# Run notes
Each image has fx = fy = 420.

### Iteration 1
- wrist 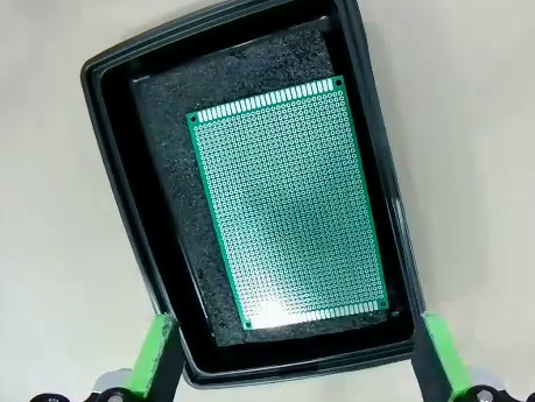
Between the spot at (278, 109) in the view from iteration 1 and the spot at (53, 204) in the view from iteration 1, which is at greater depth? the spot at (53, 204) in the view from iteration 1
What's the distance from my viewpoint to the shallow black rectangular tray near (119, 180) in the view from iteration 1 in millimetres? ~204 millimeters

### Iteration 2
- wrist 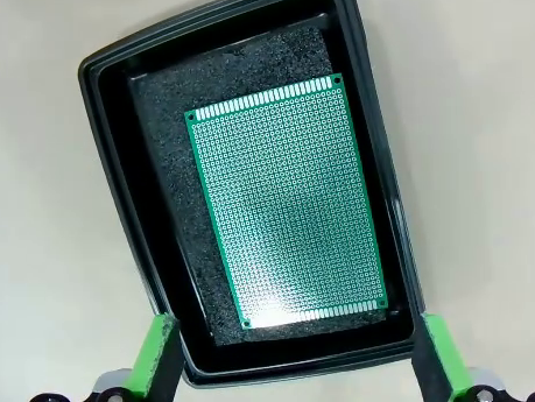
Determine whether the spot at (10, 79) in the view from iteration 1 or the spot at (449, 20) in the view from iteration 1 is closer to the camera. the spot at (449, 20) in the view from iteration 1
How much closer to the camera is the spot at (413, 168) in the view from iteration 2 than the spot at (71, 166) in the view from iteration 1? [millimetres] 39 millimeters
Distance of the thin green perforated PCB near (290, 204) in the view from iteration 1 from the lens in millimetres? ~208 millimeters
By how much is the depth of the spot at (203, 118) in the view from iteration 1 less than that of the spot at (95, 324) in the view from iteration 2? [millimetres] 60 millimeters
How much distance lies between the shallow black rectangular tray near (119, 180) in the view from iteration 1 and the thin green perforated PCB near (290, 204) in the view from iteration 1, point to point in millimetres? ~88 millimeters
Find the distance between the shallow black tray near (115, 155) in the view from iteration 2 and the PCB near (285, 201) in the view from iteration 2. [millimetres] ~89 millimeters
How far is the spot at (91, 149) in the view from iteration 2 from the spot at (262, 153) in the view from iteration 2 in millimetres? ~106 millimeters
